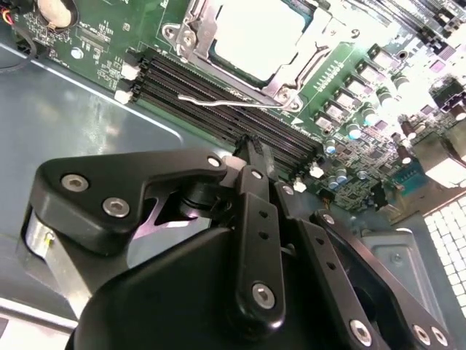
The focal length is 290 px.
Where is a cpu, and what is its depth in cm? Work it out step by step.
Pixel: (255, 33)
Opposite edges: (219, 14), (296, 53)
Size in the image = sqrt((296 - 219)^2 + (53 - 14)^2) = 86 px
Actual size: about 4.9 cm
Depth = focal length * actual size / size in the image = 290 * 4.9 / 86 = 16.5 cm
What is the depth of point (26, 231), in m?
0.076
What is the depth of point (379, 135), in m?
0.208
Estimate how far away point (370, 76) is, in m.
0.173
